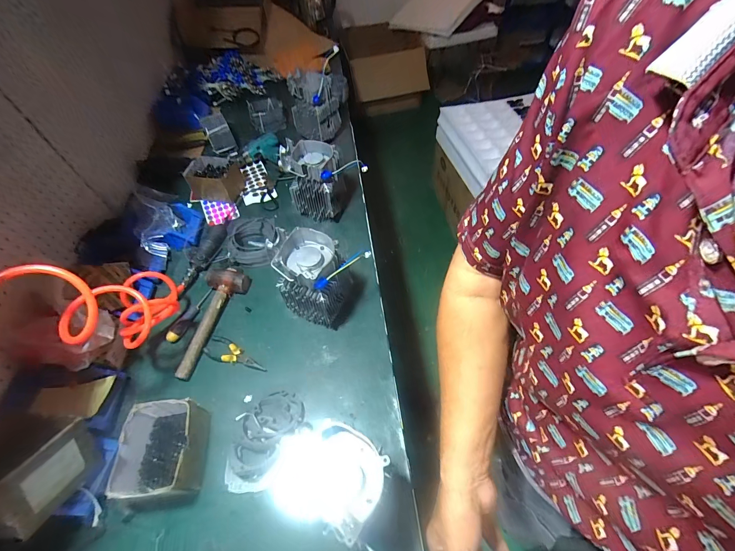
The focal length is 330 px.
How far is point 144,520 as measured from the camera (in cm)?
57.4

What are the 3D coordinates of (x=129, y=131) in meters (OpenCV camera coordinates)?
(-0.774, -0.467, 1.064)

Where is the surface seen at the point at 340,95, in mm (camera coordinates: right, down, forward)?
(-115, -772, 1401)

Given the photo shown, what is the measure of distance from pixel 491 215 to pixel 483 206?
19mm

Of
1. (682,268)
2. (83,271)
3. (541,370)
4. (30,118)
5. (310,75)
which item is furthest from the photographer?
(310,75)

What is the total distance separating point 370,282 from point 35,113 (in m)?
0.855

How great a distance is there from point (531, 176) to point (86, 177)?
1065 mm

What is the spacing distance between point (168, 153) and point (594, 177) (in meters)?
1.297

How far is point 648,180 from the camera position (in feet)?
0.563

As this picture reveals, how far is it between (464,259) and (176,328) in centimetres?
69.5

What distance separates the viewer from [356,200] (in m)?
1.031

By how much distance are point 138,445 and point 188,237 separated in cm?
51.5

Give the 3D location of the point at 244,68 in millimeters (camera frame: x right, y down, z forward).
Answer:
(-527, -889, 1401)

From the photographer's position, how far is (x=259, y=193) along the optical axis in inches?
41.93

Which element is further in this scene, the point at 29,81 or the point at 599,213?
the point at 29,81

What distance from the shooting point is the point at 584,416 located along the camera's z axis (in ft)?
0.760

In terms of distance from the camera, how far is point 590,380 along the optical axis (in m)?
0.213

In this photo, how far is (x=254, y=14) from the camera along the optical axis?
4.257ft

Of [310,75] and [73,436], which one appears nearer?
[73,436]

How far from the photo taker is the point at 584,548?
0.338m

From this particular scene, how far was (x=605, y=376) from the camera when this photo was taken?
0.676 ft

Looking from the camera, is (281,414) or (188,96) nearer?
(281,414)

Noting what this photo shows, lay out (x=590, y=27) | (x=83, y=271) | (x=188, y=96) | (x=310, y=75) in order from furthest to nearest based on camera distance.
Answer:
1. (x=188, y=96)
2. (x=310, y=75)
3. (x=83, y=271)
4. (x=590, y=27)
